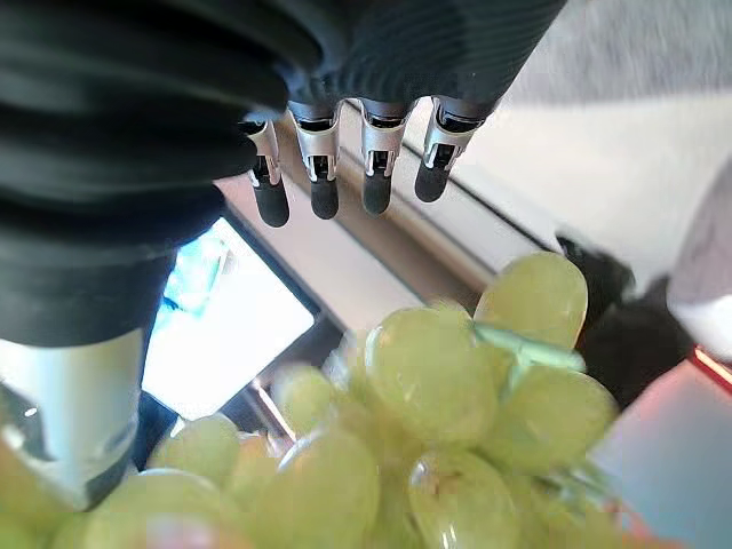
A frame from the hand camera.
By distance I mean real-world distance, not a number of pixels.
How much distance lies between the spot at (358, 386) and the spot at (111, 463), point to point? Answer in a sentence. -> The actual distance between the spot at (358, 386) and the spot at (111, 463) is close to 4.2 cm.
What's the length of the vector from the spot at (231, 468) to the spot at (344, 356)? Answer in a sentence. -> The spot at (231, 468) and the spot at (344, 356) are 2.8 cm apart.
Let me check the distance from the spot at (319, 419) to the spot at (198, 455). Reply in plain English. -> Straight-line distance, the spot at (319, 419) to the spot at (198, 455): 2.4 cm.
